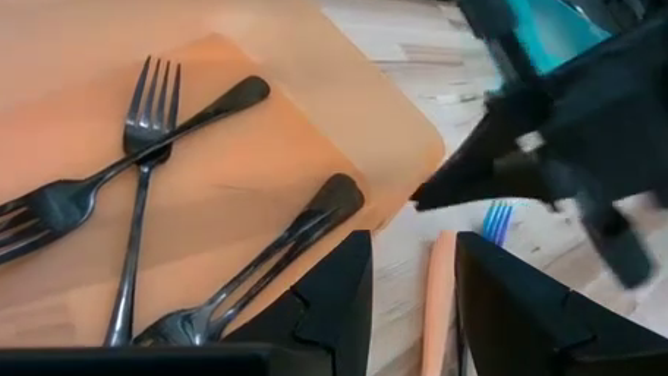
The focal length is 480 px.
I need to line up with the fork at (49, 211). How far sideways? 158 mm left
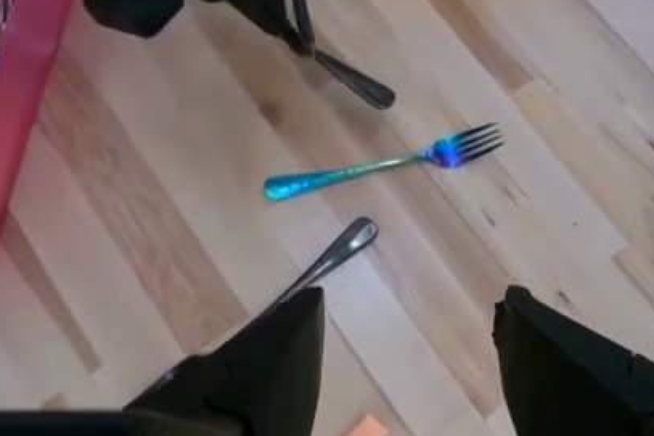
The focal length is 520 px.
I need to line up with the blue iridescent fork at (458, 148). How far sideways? 66 mm right
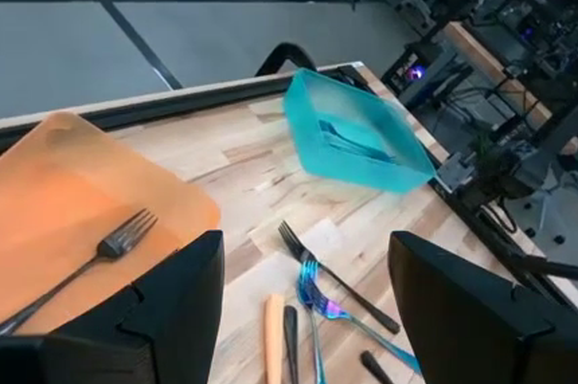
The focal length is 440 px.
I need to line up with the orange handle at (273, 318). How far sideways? 5 mm left
